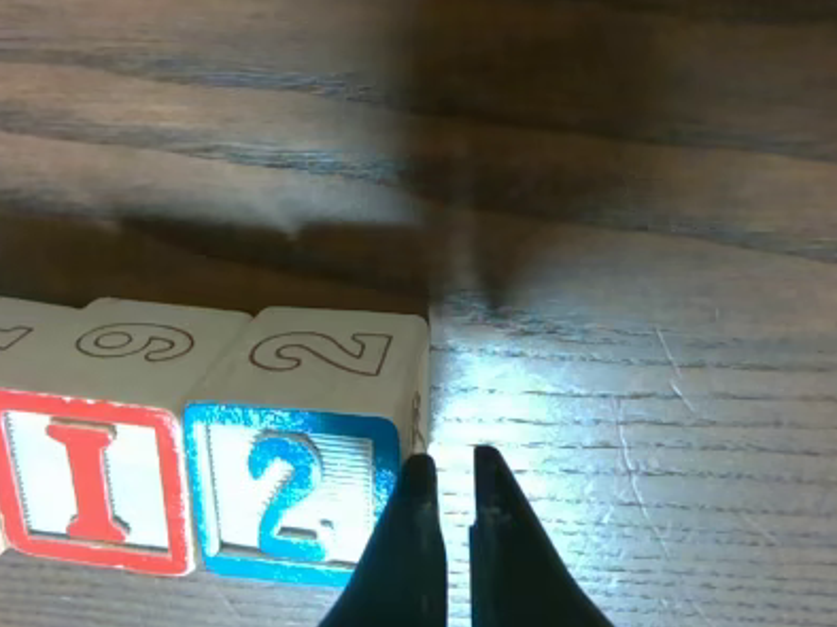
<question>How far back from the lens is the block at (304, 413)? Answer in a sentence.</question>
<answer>From the lens, the block at (304, 413) is about 9.1cm away.</answer>
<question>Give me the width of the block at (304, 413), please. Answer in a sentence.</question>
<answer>The block at (304, 413) is approximately 3.0cm in width.</answer>
